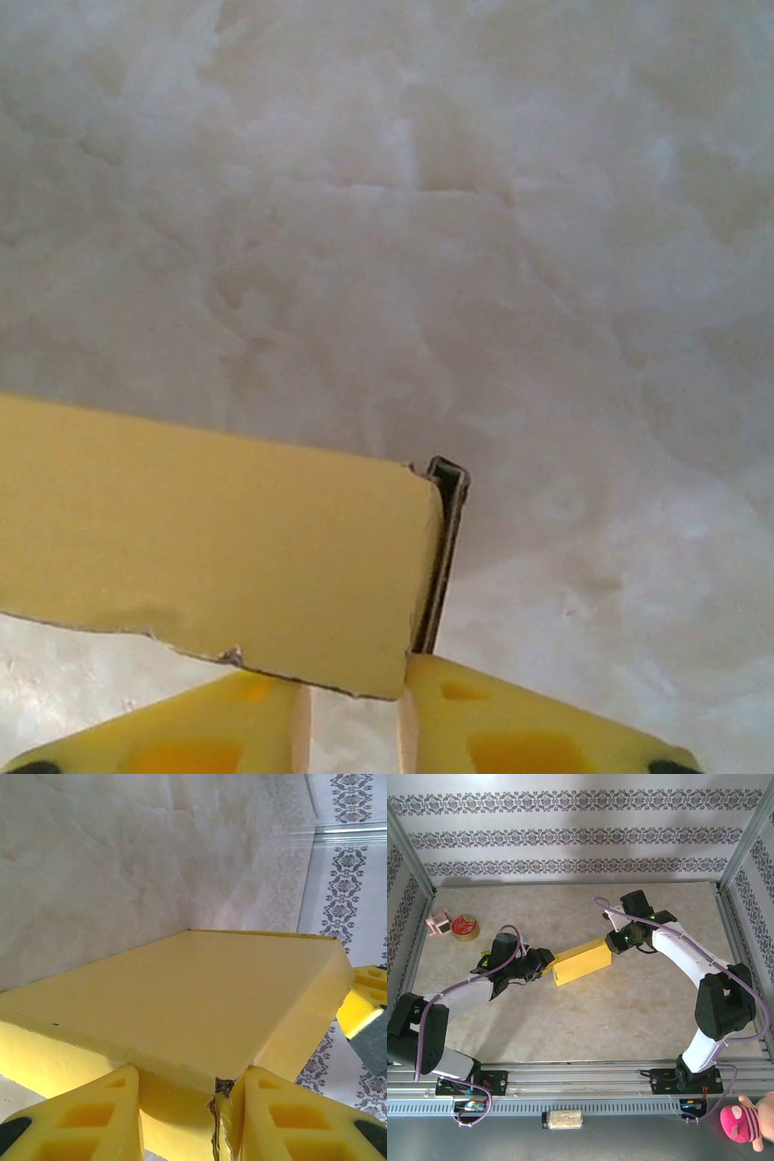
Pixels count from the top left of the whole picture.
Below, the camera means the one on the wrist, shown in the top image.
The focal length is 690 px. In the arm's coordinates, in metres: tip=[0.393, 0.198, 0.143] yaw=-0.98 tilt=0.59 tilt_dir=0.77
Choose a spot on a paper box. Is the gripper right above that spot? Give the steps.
Paper box: pixel (102, 511)
Where the gripper would land: (352, 690)
Error right in the picture ≈ -0.031 m
Error up in the picture ≈ 0.024 m
Picture right, in the arm's axes = (cos(yaw), sin(yaw)) = (cos(-0.98), sin(-0.98)) = (0.557, -0.830)
Picture up, in the arm's axes = (-sin(yaw), cos(yaw)) = (0.830, 0.557)
Move = error right * picture right + error up * picture up = -0.031 * (0.557, -0.830) + 0.024 * (0.830, 0.557) = (0.003, 0.039) m
Target = tip + move = (0.393, 0.198) + (0.003, 0.039) = (0.396, 0.237) m
Distance to move = sqrt(0.003^2 + 0.039^2) = 0.039 m
Lined up (within 0.02 m)? 0.039 >= 0.02, so no
